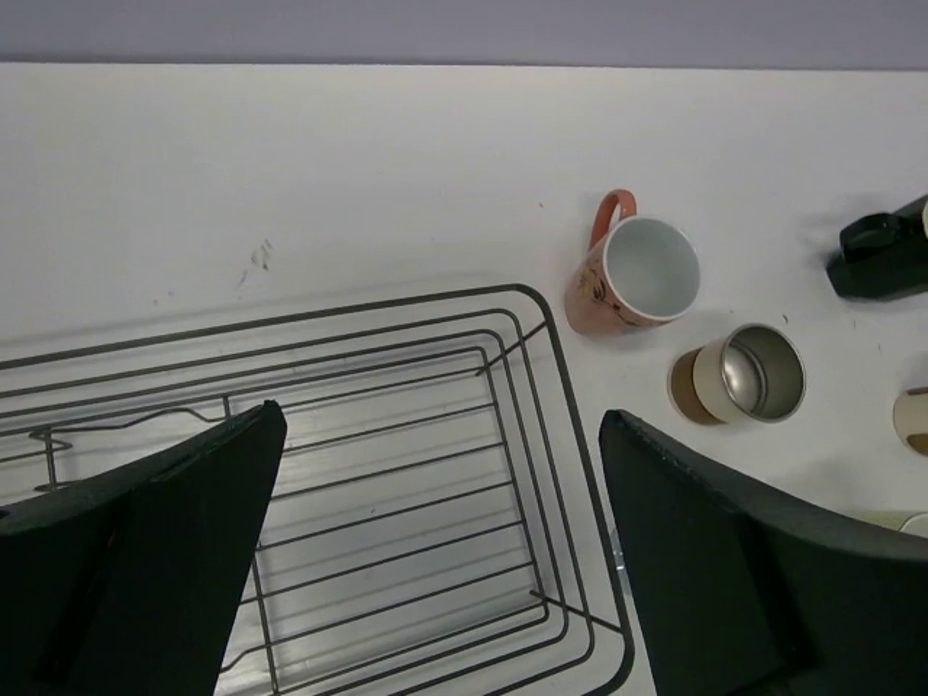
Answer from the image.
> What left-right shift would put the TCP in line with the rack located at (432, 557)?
17 millimetres to the left
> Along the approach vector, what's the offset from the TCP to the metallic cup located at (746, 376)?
214 millimetres
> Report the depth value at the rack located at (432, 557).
422 millimetres
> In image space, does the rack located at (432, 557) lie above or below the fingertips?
Below
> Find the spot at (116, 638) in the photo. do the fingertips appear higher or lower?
Higher
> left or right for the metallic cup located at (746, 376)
Right
